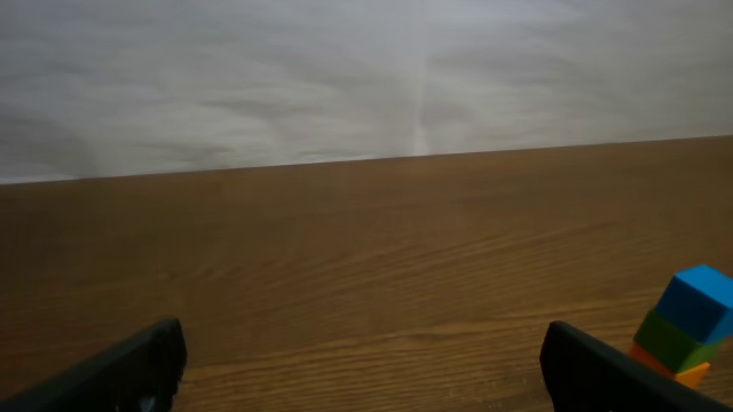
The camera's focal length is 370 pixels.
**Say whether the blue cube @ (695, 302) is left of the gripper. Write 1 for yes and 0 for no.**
0

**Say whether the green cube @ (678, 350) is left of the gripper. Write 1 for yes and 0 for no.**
0

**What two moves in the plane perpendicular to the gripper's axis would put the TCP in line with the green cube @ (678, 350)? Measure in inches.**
Right by 7.1 in; down by 3.7 in.

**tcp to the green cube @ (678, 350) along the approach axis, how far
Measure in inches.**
3.4 in.

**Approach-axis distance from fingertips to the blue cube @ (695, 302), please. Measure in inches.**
3.7 in.

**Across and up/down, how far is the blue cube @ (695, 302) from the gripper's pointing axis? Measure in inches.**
Right by 7.2 in; down by 2.5 in.

